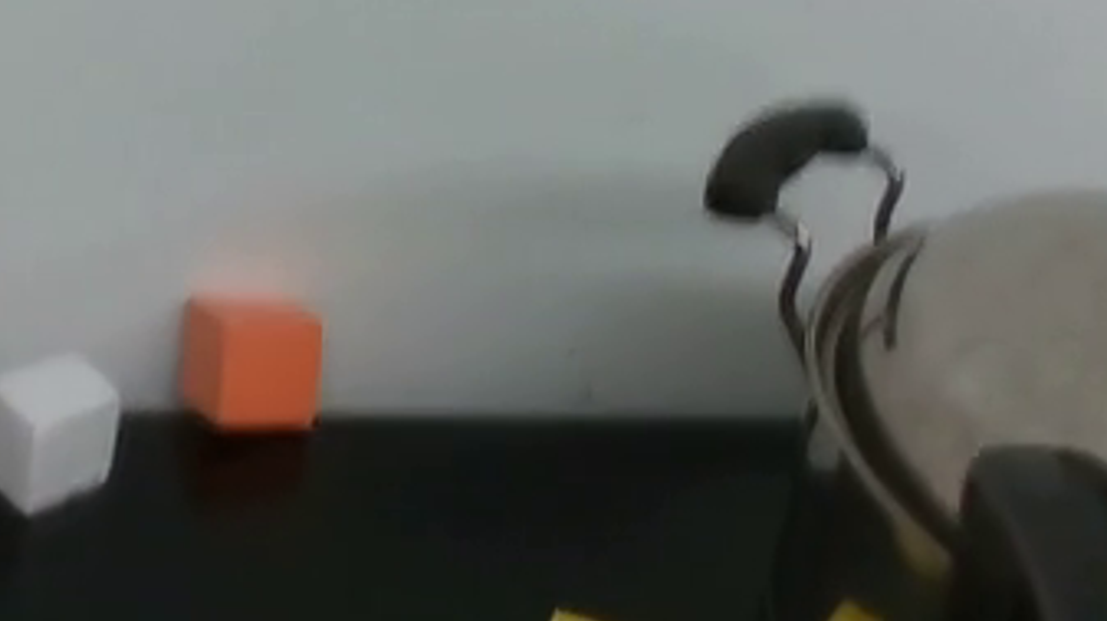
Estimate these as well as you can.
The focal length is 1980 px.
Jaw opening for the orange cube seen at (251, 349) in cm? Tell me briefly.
Looks like 4.8 centimetres.

